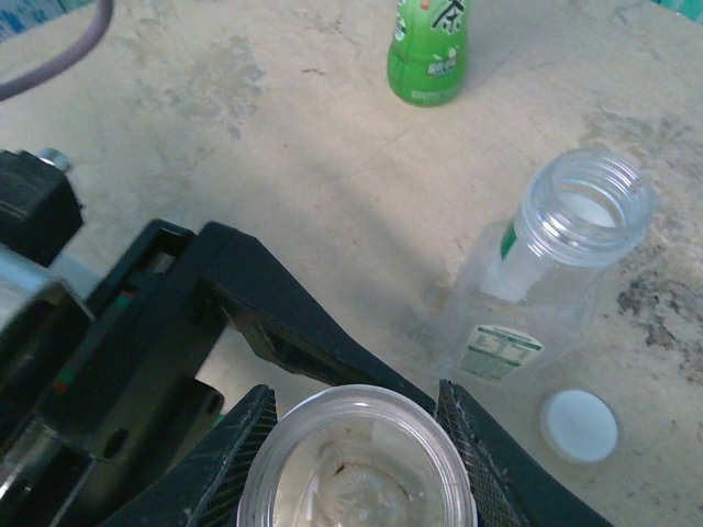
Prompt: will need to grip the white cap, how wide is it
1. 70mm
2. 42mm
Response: 2

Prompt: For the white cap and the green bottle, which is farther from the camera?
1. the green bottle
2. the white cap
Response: 1

